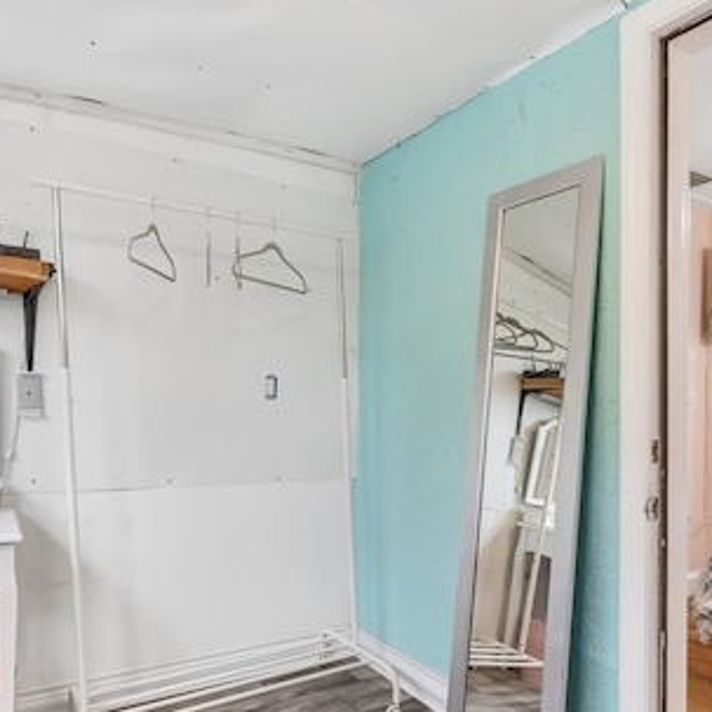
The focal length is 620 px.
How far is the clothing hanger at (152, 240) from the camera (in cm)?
235.9
